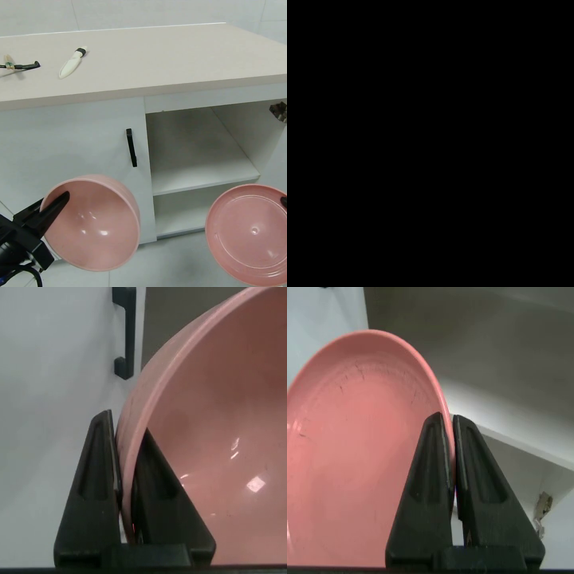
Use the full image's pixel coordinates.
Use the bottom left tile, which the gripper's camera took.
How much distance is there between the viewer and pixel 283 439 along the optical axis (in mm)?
162

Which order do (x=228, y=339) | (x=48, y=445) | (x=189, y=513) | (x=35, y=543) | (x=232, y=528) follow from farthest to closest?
(x=35, y=543) > (x=48, y=445) > (x=232, y=528) > (x=228, y=339) > (x=189, y=513)

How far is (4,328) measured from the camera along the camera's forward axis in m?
0.18

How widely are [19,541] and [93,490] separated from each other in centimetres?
38.9

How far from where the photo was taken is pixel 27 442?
0.894ft

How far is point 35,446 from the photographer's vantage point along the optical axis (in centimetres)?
28.4

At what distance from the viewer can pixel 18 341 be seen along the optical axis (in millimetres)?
199

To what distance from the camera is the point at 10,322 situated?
7.31 inches

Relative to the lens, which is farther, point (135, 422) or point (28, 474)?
point (28, 474)

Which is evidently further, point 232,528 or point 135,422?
point 232,528

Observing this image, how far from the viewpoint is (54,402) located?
268 millimetres

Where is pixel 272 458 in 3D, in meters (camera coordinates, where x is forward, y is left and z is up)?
(0.165, -0.073, -0.017)

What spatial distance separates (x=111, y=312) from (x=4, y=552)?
1.243 ft

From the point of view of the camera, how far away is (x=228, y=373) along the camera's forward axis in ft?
0.45

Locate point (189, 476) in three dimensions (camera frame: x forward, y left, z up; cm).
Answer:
(15.7, -2.6, -2.7)

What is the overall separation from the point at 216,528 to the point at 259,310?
0.11 meters

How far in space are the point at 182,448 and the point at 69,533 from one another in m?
0.10

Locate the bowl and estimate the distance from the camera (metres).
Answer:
(242, 438), 0.161 metres
